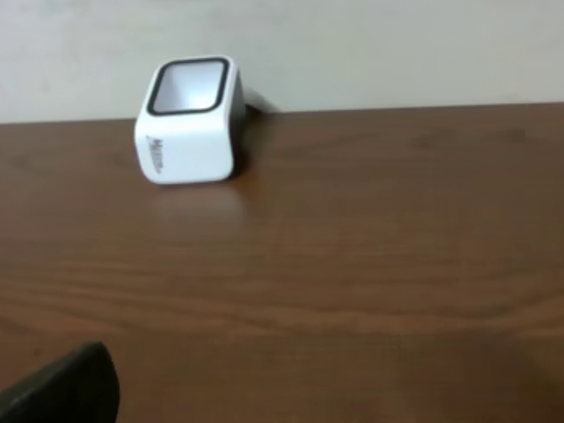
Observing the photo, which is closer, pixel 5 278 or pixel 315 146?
pixel 5 278

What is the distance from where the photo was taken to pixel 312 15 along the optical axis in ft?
1.83

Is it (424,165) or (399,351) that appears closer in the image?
(399,351)

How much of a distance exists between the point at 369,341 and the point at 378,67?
35.6 centimetres

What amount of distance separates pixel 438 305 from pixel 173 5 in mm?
445

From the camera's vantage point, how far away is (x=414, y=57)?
0.56m

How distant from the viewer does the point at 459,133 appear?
0.52 meters

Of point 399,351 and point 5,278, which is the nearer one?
point 399,351

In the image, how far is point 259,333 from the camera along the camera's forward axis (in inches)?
13.31

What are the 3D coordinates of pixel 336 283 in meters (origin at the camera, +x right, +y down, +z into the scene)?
(0.039, 0.049, 0.363)

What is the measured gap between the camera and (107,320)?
375mm

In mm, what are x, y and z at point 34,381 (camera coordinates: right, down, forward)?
(-35, 24, 82)

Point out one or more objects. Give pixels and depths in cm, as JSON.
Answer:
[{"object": "scanner", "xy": [189, 118], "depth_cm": 48.7}]

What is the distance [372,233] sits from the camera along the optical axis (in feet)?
1.32

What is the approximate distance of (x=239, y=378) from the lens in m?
0.31

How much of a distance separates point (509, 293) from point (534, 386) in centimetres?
7.2

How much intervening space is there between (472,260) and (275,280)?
14.0cm

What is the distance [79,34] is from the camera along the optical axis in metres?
0.64
